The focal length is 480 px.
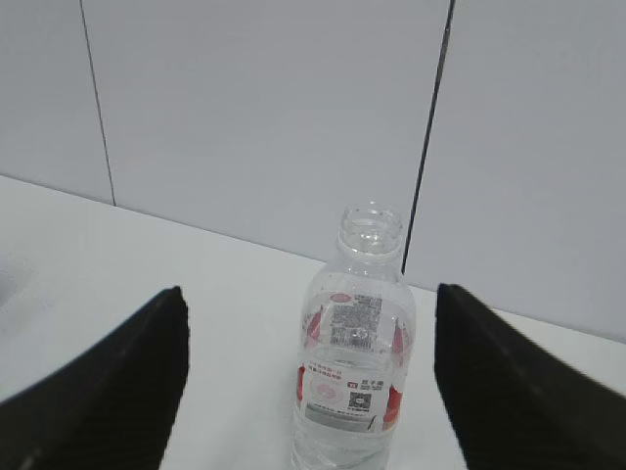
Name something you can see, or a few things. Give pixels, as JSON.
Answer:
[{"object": "Wahaha mineral water bottle", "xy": [352, 362]}]

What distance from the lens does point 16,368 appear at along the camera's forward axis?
16.46 inches

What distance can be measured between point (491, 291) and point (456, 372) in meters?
0.442

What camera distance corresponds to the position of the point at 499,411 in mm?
85

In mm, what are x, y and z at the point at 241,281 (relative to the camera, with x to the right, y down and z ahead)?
(-84, 73, 543)

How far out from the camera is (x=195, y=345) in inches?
17.92

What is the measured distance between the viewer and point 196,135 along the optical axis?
22.18 inches

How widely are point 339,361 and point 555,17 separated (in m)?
0.316

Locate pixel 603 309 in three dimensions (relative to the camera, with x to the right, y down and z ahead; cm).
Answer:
(28.5, 9.2, 48.0)

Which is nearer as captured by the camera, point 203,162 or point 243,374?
point 243,374

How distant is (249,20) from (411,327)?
351mm

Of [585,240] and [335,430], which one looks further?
[585,240]

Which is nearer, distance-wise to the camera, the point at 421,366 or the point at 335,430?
the point at 335,430

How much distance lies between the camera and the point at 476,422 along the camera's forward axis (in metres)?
0.094

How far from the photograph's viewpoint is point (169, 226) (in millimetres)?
633

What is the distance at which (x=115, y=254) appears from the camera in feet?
1.879

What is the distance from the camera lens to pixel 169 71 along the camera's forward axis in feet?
1.754

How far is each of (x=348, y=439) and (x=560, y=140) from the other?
0.310m
